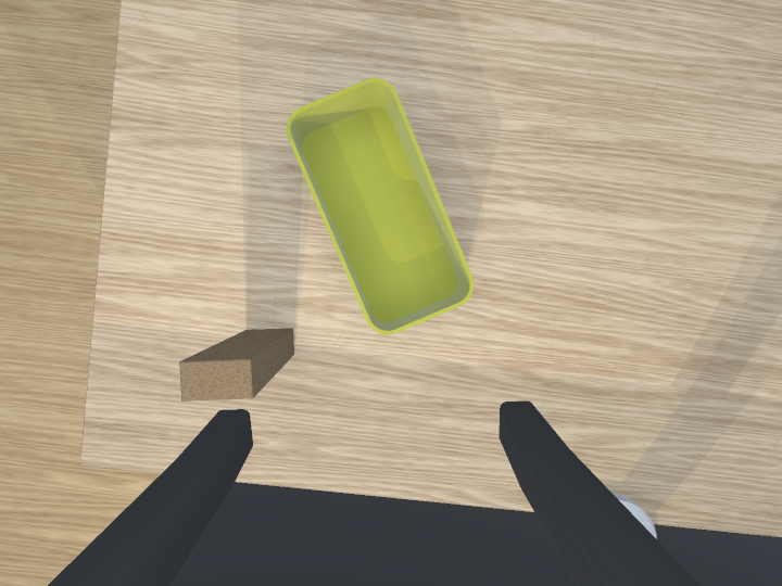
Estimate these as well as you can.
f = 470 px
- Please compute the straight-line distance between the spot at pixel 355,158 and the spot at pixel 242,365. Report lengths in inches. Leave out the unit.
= 10
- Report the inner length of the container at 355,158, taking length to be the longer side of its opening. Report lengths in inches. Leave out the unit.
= 8
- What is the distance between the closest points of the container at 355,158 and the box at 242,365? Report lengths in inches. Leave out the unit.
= 3
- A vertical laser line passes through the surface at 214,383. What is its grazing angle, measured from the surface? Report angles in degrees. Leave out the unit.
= 90
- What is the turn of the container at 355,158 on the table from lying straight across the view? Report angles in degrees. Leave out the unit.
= 67
